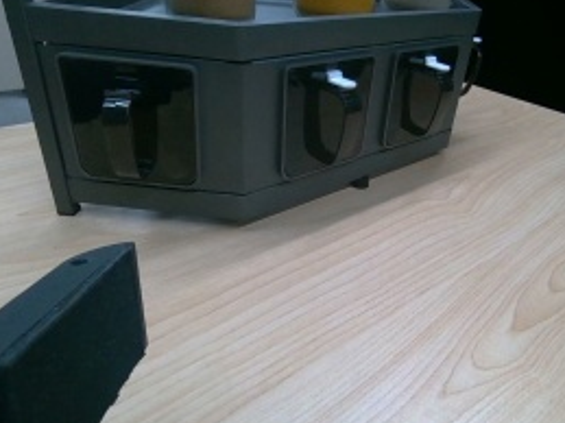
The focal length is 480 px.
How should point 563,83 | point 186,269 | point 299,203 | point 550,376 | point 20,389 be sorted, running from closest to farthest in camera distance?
1. point 20,389
2. point 550,376
3. point 186,269
4. point 299,203
5. point 563,83

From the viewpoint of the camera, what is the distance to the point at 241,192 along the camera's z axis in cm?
37.5

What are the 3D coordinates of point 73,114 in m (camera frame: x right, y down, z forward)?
(-0.148, -0.069, 0.351)

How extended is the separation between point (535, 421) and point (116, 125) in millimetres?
312

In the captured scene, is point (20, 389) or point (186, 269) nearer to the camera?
point (20, 389)

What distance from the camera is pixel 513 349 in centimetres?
28.3

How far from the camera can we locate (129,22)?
318 millimetres

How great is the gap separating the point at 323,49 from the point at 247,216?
0.471ft

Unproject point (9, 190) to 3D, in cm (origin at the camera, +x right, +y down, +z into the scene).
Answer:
(-23.9, -1.8, 43.4)

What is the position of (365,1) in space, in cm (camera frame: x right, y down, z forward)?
(7.2, -18.2, 41.2)

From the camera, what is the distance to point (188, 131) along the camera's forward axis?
0.352m

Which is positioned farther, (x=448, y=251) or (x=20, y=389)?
(x=448, y=251)

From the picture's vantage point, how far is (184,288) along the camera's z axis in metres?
0.327

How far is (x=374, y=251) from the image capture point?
1.220 ft

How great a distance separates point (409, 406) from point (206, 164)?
0.731ft

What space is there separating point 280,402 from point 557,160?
1.593 feet

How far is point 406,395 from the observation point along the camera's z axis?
252 mm

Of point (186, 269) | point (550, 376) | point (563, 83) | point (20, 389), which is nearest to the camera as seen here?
point (20, 389)

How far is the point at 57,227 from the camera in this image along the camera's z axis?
38.7 cm

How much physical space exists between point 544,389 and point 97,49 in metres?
0.351

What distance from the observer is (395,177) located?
491 mm

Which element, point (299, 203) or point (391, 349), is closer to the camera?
point (391, 349)
